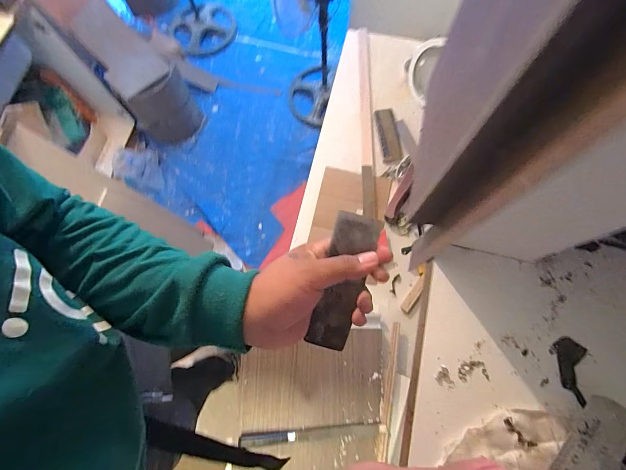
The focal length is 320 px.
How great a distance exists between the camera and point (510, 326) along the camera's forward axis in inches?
9.17

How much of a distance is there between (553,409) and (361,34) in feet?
3.69

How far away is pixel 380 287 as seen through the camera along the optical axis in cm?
84.6

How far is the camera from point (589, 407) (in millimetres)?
207

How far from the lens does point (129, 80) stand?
1664 mm

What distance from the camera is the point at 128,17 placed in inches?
86.34

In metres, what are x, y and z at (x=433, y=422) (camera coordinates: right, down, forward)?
(0.082, 0.128, 0.216)

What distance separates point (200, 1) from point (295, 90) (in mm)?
942

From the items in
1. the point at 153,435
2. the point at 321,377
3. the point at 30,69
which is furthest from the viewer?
the point at 30,69

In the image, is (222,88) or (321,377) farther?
(222,88)

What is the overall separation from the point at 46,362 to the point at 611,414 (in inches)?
14.59

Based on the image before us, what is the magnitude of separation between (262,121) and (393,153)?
4.148 ft

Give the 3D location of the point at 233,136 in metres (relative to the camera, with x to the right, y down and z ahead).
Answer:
(-0.495, -0.611, 1.972)

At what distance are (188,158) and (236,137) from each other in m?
0.32

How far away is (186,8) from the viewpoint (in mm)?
2200

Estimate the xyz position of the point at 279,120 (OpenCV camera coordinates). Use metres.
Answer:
(-0.205, -0.707, 1.961)

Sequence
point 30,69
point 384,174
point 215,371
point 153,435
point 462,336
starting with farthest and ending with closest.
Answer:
point 30,69, point 215,371, point 384,174, point 153,435, point 462,336

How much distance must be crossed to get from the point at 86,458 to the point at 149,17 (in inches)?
111.30

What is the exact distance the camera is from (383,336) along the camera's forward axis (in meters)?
0.79

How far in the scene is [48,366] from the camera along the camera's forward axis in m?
0.22

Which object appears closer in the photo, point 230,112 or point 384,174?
point 384,174

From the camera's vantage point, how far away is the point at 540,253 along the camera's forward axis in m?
0.23
